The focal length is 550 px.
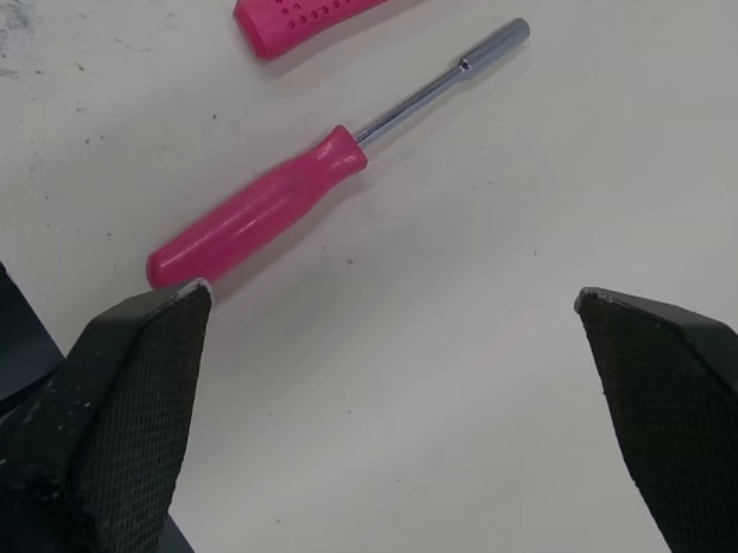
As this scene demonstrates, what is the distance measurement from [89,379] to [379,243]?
0.153 meters

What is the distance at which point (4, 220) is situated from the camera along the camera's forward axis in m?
0.184

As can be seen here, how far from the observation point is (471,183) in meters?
0.216

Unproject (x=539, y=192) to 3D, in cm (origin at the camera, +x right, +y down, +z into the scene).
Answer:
(6.9, -3.4, 22.3)

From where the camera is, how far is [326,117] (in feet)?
0.675

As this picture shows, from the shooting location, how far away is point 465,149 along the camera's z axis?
215 mm

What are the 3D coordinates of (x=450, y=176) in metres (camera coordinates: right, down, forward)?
(0.031, -0.039, 0.214)

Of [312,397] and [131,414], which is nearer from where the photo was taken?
[131,414]

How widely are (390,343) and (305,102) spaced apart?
3.80 inches

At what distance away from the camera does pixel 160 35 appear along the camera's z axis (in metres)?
0.192

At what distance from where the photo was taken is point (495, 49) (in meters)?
0.214

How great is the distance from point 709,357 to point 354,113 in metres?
0.163

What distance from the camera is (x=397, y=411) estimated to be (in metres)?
0.213

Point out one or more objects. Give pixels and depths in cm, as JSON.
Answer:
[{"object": "pink driver", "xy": [266, 208], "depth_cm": 18.6}]

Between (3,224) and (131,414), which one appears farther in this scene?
(3,224)

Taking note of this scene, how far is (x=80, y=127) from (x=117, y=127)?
0.012 meters

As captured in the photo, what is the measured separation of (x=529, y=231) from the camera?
22.2cm

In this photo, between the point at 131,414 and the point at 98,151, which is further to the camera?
the point at 98,151
